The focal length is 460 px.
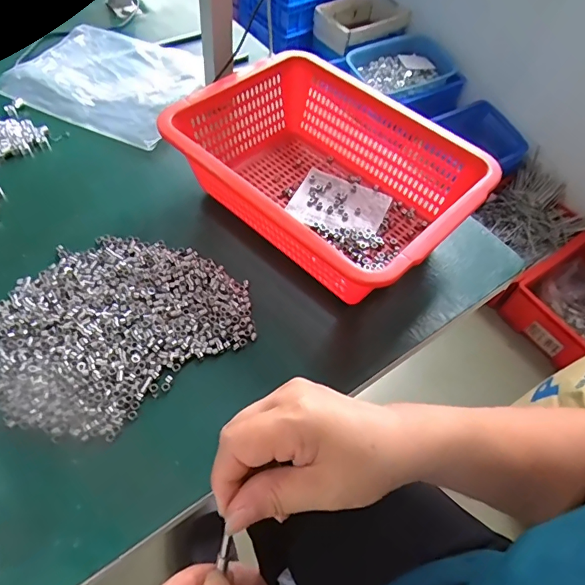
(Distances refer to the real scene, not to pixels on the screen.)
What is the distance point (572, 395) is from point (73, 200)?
95.7 cm

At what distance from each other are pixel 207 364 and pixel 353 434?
0.701 ft

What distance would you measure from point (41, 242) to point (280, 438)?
1.299ft

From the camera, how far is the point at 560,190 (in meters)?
1.627

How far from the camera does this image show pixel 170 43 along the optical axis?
73.4 centimetres

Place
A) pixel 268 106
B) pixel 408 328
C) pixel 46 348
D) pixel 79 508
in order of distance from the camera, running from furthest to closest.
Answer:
pixel 268 106, pixel 408 328, pixel 46 348, pixel 79 508

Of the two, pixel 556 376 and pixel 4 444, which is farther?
pixel 556 376

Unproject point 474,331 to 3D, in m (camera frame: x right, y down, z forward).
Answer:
(0.532, 0.114, 1.354)

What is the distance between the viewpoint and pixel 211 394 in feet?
1.367

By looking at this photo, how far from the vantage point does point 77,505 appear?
1.174ft

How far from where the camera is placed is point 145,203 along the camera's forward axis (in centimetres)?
55.5

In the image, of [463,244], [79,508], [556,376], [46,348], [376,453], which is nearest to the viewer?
[376,453]

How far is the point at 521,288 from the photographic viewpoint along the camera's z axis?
4.363 feet

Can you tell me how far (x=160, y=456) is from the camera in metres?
0.381

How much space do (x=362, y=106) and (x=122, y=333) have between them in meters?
0.374

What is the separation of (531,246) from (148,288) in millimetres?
1304

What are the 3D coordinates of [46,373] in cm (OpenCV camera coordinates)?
(-21.4, 7.0, 40.2)

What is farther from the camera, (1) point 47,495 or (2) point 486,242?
(2) point 486,242

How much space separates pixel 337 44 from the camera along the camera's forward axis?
5.840ft

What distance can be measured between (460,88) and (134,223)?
4.980ft

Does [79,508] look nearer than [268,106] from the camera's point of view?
Yes

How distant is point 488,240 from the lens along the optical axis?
1.786 feet

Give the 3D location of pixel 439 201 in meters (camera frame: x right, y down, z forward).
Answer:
(0.170, -0.105, 0.534)
